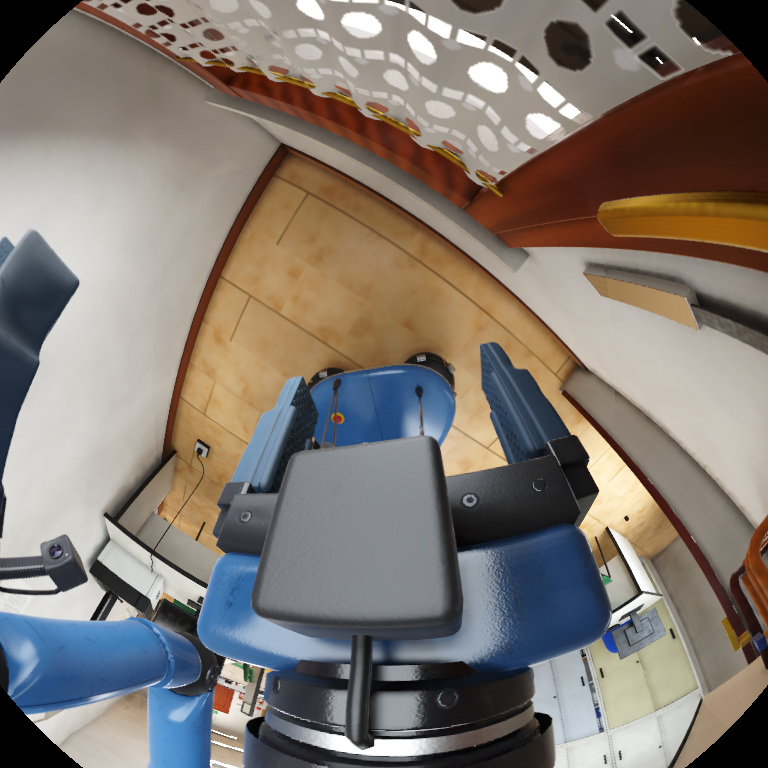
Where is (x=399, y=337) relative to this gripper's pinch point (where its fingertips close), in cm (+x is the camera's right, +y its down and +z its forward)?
(5.9, -19.0, 104.3)

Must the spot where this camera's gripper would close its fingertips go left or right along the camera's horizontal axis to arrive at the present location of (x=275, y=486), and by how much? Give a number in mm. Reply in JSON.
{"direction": "left", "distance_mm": 48}

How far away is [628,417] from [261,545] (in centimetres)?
118.6

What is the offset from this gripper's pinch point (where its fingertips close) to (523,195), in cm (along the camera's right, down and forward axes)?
(13.2, -18.4, 6.7)

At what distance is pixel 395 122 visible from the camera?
21.2 centimetres

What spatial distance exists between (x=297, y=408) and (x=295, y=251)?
44.20 inches

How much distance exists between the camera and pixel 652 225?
7.0 centimetres

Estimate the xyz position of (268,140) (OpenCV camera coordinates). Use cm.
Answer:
(-41.0, -86.5, 73.5)

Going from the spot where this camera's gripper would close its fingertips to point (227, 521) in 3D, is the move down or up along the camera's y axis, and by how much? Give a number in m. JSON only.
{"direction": "down", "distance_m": 0.041}

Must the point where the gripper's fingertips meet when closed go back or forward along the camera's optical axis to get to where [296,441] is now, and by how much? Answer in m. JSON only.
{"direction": "back", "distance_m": 0.024}

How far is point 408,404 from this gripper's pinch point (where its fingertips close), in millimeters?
871

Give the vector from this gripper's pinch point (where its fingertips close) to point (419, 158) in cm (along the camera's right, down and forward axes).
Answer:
(4.5, -31.8, 17.2)

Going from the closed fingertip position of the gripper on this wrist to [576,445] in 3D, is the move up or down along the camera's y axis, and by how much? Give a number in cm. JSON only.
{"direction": "down", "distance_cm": 2.1}

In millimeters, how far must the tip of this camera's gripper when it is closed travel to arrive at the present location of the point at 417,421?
908

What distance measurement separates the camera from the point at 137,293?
2.163ft

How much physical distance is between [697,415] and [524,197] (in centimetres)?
51.2

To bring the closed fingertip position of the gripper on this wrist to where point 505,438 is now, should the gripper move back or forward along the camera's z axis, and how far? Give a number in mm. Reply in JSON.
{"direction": "back", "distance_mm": 40}

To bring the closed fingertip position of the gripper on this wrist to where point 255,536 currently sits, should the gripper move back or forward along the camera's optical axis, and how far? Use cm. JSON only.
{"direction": "back", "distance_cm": 9.3}

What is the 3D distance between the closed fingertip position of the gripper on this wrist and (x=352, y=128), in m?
0.404

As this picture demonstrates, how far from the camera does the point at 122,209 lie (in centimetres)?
41.2
